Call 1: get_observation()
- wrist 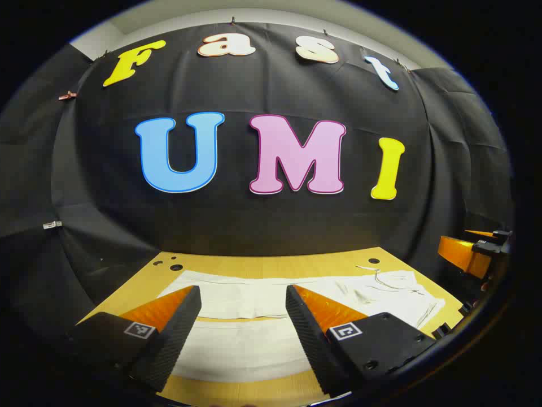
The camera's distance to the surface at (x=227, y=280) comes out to 56 cm.
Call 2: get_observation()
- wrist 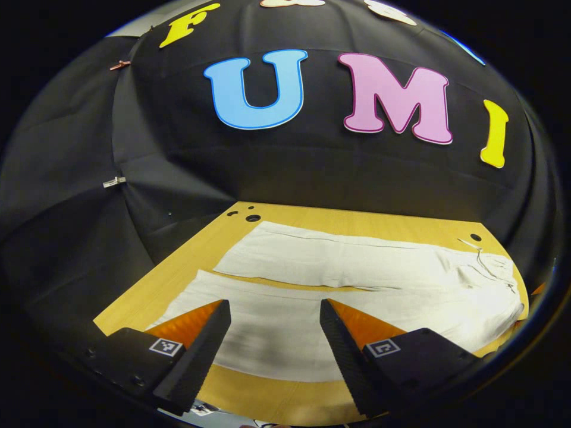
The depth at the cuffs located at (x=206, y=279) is 38 cm.
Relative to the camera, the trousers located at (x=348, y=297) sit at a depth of 33 cm.
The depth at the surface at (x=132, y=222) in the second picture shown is 64 cm.
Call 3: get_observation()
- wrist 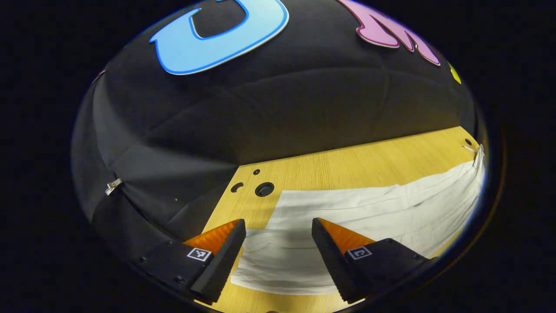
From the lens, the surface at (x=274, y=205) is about 30 cm away.
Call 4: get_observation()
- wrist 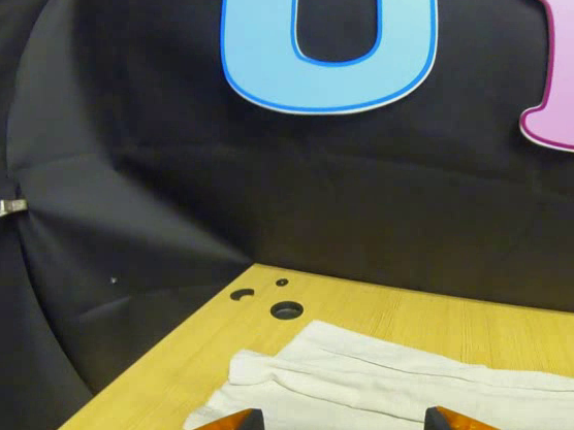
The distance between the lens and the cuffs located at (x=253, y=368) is 36 cm.
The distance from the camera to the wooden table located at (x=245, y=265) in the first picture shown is 69 cm.
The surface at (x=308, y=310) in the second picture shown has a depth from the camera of 30 cm.
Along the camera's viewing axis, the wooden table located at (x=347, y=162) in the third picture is 34 cm out.
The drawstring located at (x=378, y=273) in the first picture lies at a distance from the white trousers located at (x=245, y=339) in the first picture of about 57 cm.
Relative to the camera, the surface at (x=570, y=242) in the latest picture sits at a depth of 36 cm.
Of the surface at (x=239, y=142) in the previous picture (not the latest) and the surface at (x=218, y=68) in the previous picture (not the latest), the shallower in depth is the surface at (x=218, y=68) in the previous picture (not the latest).
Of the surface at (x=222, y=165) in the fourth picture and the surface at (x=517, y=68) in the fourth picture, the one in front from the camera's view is the surface at (x=517, y=68) in the fourth picture.
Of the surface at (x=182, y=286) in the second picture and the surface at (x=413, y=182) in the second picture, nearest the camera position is the surface at (x=182, y=286) in the second picture.
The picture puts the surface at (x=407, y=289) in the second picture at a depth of 32 cm.
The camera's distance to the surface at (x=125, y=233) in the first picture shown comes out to 62 cm.
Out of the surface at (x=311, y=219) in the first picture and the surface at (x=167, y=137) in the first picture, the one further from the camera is the surface at (x=311, y=219) in the first picture.
